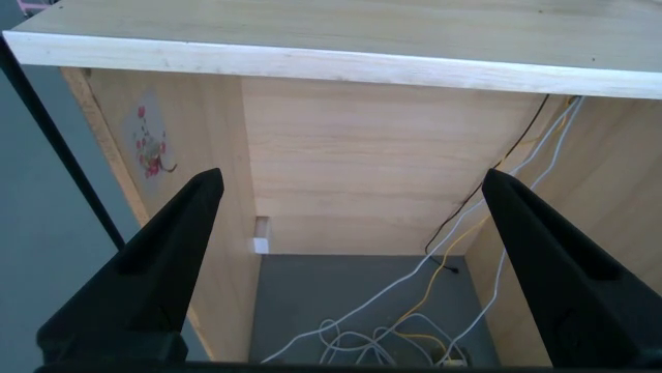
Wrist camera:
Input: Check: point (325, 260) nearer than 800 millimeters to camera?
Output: Nope
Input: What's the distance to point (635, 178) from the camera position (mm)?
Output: 628
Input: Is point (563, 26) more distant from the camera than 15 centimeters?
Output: Yep
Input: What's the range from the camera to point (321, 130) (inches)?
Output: 30.9
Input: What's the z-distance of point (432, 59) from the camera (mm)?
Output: 204
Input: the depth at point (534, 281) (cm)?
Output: 10.2
